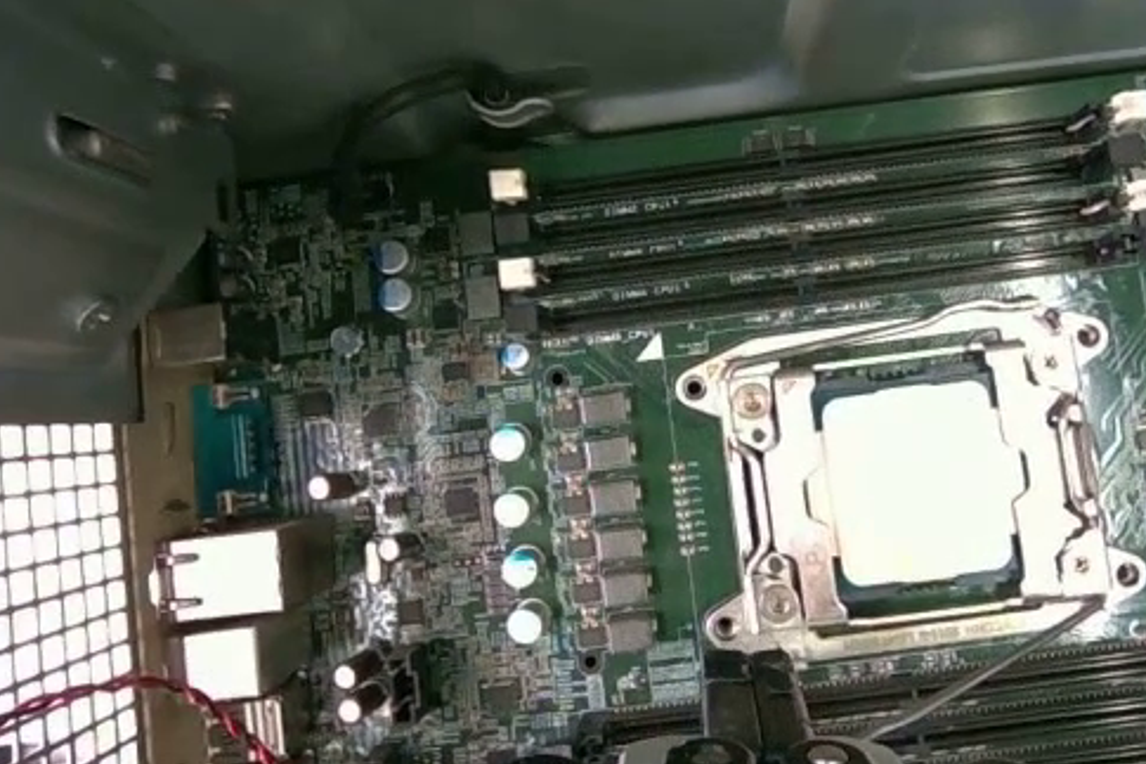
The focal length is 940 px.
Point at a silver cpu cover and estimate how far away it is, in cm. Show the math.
Location: (913, 457)
Edge pixels: (733, 508), (1093, 453)
Size in the image = √((1093 − 733)² + (508 − 453)²) = 364 px
Actual size ≈ 8.3 cm
Distance = focal length × actual size / size in the image = 940 × 8.3 / 364 = 21.4 cm
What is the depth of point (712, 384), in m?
0.22
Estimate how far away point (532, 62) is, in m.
0.19
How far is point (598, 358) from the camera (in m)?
0.22
